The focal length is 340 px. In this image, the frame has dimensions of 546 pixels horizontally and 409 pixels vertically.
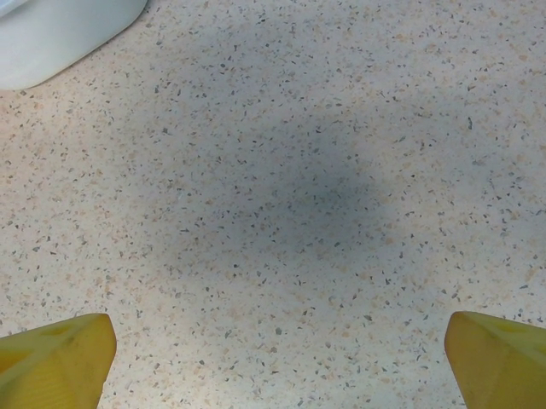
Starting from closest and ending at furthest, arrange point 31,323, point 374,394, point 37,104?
point 374,394 < point 31,323 < point 37,104

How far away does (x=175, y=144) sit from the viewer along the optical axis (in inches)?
8.48

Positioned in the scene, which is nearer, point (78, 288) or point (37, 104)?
point (78, 288)

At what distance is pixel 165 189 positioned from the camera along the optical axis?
21.0 cm

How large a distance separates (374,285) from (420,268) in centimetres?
2.7

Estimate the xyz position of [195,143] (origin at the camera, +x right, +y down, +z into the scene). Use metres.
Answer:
(-0.050, -0.041, 0.214)

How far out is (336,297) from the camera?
0.187 meters

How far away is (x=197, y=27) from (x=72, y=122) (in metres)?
0.108

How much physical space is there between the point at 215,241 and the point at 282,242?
4.0 centimetres

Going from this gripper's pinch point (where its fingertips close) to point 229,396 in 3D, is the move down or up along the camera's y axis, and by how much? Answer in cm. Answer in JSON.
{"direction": "down", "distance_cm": 6.9}

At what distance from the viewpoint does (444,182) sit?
196 millimetres

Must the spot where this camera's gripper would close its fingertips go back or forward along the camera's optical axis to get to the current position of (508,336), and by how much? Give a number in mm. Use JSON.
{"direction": "back", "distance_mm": 19}

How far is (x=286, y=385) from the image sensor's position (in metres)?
0.180

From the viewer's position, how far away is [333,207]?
0.198 m

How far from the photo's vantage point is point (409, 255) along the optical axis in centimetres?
18.9

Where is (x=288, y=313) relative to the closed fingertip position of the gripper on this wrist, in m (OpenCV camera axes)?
(0.007, 0.025, 0.095)

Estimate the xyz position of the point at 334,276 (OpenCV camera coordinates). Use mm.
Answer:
(34, 39, 190)

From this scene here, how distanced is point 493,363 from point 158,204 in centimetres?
18.4

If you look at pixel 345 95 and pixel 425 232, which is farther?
pixel 345 95

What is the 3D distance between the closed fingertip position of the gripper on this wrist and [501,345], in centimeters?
5.3

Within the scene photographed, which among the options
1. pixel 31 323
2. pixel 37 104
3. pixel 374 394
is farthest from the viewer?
pixel 37 104

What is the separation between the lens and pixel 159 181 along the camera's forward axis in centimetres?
21.1

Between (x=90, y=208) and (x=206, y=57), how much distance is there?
0.414ft

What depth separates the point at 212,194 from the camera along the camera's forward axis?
0.677 feet

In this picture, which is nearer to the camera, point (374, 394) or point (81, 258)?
point (374, 394)

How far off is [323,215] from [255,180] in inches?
1.84

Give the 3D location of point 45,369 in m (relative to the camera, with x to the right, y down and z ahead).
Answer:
(-0.047, 0.034, 0.069)
